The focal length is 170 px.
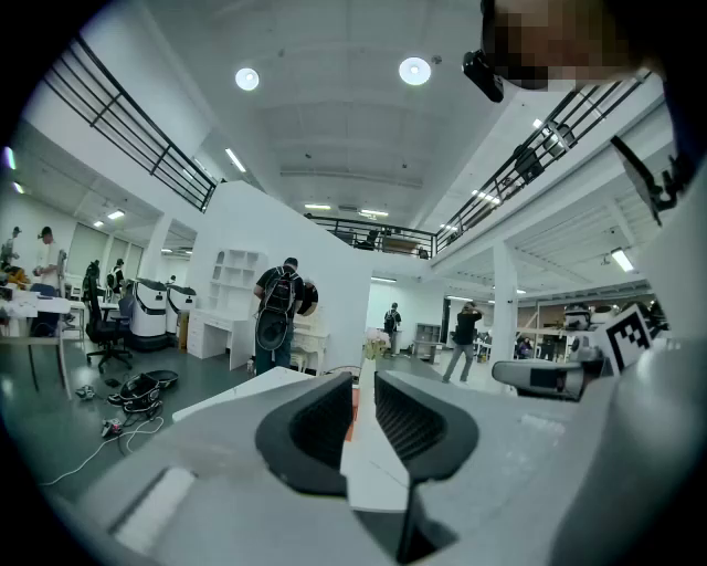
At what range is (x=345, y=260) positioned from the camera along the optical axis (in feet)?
8.867

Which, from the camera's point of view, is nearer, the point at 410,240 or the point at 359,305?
the point at 359,305

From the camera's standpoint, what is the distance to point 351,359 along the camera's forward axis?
2.506m

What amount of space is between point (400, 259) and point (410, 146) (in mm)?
3202

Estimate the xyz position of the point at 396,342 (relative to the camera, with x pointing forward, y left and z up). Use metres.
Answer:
(4.528, -1.069, -1.560)

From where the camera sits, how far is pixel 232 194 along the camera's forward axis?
2779 mm

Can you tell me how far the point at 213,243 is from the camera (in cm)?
259.7

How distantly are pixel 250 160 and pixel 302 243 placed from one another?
3.978 meters

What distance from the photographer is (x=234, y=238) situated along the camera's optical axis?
2.622m

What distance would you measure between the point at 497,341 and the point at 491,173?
4947 millimetres

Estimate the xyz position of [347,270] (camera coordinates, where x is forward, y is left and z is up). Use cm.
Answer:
(268.6, 17.5, 27.4)

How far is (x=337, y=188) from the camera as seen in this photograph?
5768 mm

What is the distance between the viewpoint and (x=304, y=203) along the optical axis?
21.945ft

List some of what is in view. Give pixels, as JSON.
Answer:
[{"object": "orange box", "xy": [355, 404]}]

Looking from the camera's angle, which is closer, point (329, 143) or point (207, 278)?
point (207, 278)

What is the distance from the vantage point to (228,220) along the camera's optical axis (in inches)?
105.39

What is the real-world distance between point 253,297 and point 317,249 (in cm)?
130.9

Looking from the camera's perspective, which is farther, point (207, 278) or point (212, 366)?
point (207, 278)
